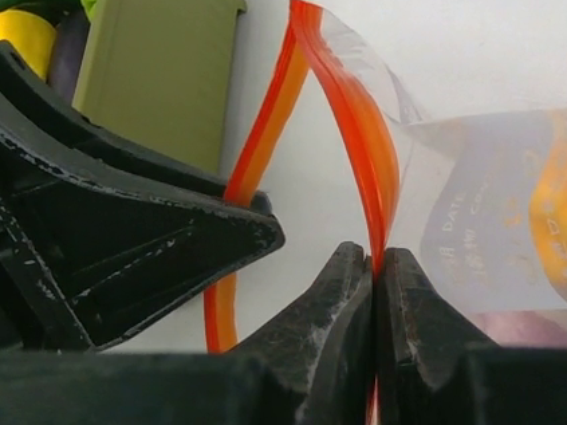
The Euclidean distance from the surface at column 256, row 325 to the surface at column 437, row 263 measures six inches.
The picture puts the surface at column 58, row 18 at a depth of twenty inches.
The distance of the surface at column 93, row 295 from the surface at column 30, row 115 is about three inches.
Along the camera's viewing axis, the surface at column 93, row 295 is eight inches out.
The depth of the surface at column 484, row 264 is fourteen inches.
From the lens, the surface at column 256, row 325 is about eighteen inches away.
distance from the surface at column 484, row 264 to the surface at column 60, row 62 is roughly fourteen inches
